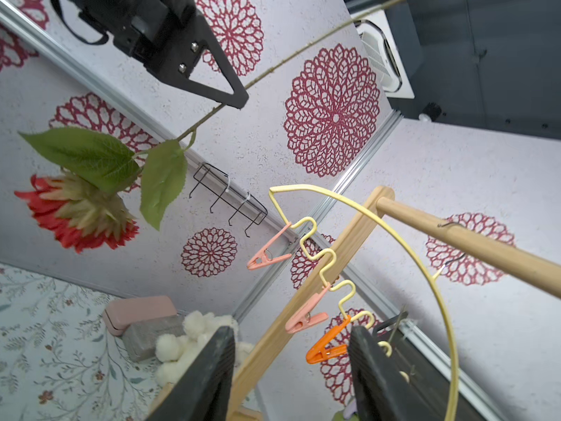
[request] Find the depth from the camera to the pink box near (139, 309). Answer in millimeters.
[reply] 577 millimeters
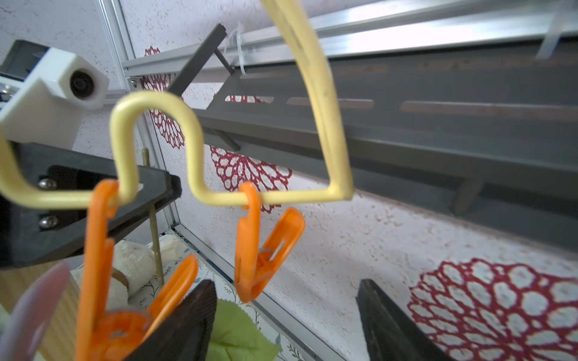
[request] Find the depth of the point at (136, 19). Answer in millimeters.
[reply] 430 millimeters
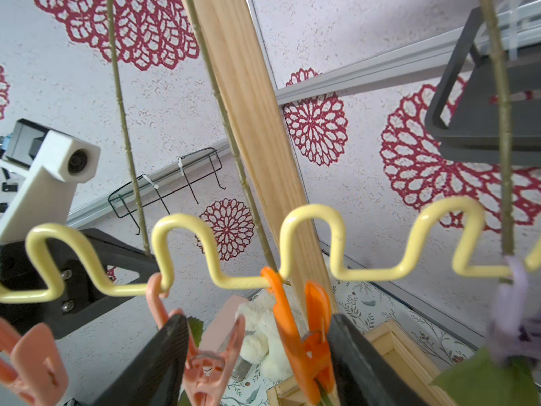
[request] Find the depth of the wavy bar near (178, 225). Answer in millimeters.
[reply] 77 millimeters
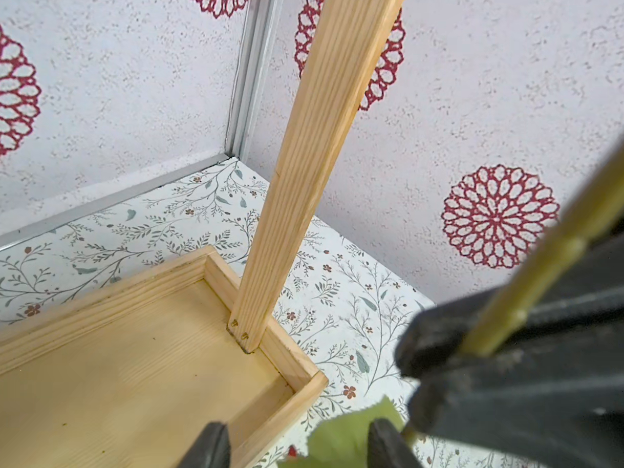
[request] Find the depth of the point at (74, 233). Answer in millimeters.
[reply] 473 millimeters
